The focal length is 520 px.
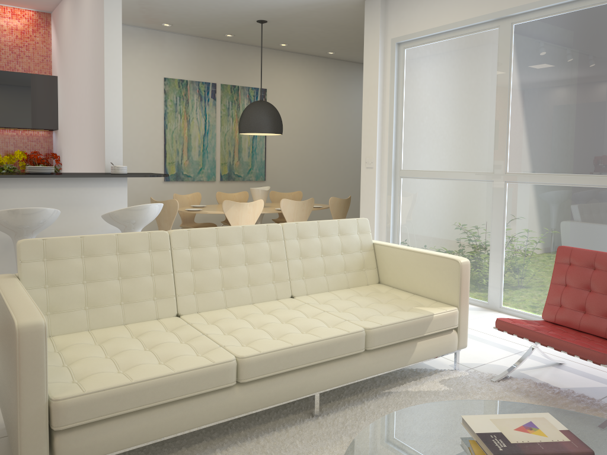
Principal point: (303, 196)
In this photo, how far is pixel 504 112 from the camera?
185 inches

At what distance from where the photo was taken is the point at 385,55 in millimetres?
5838

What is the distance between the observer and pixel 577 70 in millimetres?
4178

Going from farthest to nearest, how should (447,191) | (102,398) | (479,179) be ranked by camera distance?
1. (447,191)
2. (479,179)
3. (102,398)

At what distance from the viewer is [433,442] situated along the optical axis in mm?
1754

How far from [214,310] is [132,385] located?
1.00 m

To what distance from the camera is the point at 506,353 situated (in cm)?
373

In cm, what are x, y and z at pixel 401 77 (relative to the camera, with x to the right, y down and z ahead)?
(107, -130, 572)

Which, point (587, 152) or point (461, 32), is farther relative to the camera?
point (461, 32)

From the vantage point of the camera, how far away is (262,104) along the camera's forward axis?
686 centimetres

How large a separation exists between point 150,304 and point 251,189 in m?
4.16

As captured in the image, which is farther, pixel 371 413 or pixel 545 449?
pixel 371 413

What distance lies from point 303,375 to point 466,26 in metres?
3.78

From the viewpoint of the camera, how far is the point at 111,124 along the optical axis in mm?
4808

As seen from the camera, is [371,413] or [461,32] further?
[461,32]

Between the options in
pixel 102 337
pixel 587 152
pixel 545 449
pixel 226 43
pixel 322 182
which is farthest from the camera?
pixel 322 182

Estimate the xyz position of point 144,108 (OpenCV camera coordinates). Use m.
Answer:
(-2.26, -1.26, 7.46)

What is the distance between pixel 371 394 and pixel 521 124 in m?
2.80

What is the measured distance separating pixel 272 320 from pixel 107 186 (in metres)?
2.03

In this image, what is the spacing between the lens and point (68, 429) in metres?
2.01

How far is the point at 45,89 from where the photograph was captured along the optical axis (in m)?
6.40

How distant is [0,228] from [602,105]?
4.41 meters

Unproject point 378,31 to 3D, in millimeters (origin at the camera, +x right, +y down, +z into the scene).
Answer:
(827, -1826, 5788)
